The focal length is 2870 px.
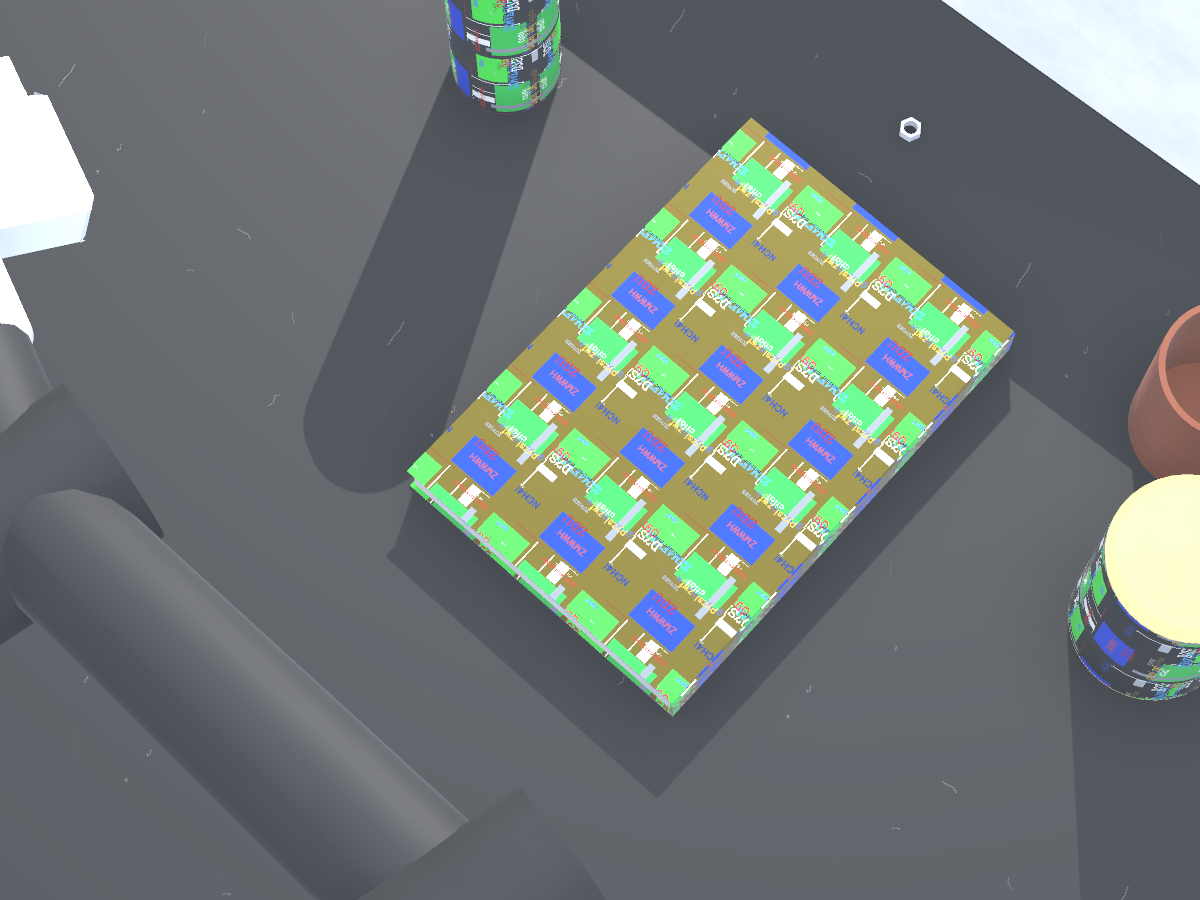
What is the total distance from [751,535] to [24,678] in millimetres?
336

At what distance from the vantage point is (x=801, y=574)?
4.308 ft

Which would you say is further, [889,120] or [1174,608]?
[889,120]

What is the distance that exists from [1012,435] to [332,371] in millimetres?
319

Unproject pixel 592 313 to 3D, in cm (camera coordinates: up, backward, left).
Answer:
(6.3, -133.3, 0.3)

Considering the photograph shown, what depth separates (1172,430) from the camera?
50.23 inches

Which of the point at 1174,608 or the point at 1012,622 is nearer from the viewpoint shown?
the point at 1174,608

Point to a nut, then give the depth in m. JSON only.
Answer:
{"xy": [912, 123], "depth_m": 1.385}

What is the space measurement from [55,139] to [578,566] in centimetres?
31.1

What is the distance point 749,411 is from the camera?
1318 millimetres

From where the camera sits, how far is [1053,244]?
4.489 ft

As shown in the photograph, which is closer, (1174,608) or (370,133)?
(1174,608)

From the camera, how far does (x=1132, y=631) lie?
47.82 inches

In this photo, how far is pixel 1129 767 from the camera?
1.288 metres

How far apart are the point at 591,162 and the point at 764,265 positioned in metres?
0.105

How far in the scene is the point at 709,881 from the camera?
1.272m

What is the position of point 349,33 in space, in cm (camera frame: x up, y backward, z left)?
(20.3, -140.4, 12.2)

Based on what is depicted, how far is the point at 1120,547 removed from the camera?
120.6 centimetres
